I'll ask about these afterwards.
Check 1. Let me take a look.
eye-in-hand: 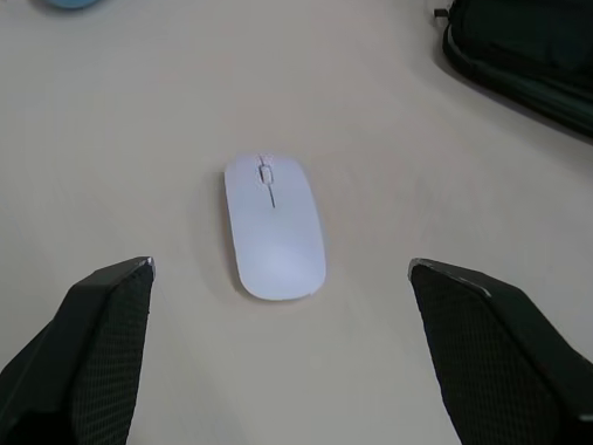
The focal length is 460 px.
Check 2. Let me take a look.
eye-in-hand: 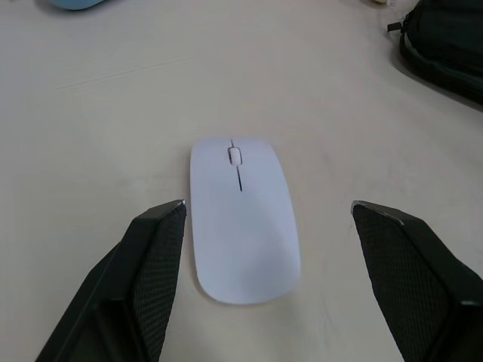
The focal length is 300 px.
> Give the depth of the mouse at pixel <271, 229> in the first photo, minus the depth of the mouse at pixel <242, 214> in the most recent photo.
4.7 in.
